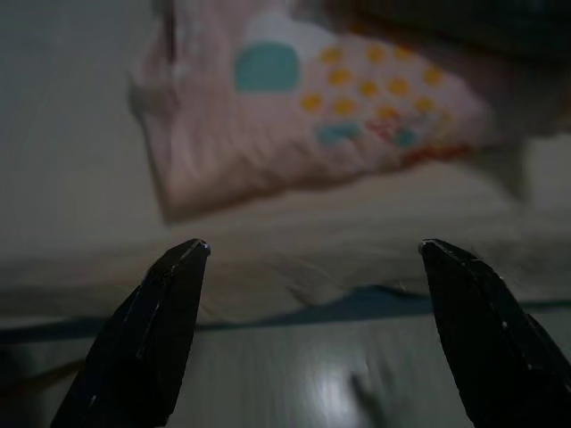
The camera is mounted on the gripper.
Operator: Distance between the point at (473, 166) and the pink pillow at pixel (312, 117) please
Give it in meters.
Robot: 0.192 m
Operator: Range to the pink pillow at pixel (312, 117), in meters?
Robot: 0.308 m
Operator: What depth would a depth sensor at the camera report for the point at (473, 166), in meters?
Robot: 0.382 m
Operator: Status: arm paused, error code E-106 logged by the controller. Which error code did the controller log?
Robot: E-106
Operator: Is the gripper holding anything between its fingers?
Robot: No, nothing
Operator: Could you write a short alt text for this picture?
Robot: A dim, blurry view past two dark gripper fingers toward a patterned pink fabric item on a pale surface.
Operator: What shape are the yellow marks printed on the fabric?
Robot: They look like small round dots.
